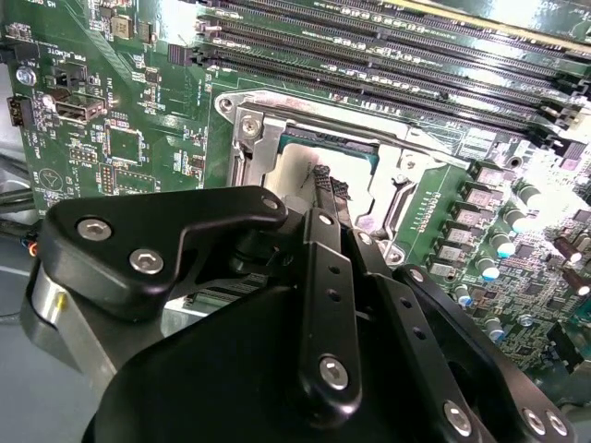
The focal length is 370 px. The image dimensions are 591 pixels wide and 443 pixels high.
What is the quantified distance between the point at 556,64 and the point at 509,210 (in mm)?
63

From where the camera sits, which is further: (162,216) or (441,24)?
(441,24)

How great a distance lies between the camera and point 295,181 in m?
0.16

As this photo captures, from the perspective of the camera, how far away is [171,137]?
0.543 ft

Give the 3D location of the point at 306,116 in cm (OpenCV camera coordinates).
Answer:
(0.5, -4.3, 15.2)

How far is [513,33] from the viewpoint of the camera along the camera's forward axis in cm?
13.0

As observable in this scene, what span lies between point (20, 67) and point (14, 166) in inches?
2.58

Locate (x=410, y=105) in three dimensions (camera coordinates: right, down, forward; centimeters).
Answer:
(4.7, -4.6, 14.6)

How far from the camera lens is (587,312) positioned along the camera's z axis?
0.617ft

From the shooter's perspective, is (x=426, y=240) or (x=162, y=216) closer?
(x=162, y=216)

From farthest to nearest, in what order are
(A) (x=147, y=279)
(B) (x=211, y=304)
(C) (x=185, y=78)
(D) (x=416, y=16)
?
(B) (x=211, y=304), (C) (x=185, y=78), (D) (x=416, y=16), (A) (x=147, y=279)

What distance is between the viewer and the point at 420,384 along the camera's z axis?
6.9 cm

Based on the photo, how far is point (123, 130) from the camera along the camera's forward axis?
166 mm

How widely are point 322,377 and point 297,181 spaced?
0.366 ft

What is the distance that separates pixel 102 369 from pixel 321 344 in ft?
0.13

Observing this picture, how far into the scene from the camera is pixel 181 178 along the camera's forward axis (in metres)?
0.18

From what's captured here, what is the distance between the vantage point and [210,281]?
0.331ft

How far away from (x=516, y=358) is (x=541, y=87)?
159 mm

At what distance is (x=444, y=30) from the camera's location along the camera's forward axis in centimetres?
13.1

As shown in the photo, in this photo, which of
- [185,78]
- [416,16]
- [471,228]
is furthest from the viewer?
[471,228]

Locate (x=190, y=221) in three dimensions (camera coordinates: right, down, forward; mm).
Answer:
(-25, 0, 88)

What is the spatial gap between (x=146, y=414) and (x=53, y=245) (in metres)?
0.04

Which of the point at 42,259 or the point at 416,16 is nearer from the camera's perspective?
the point at 42,259
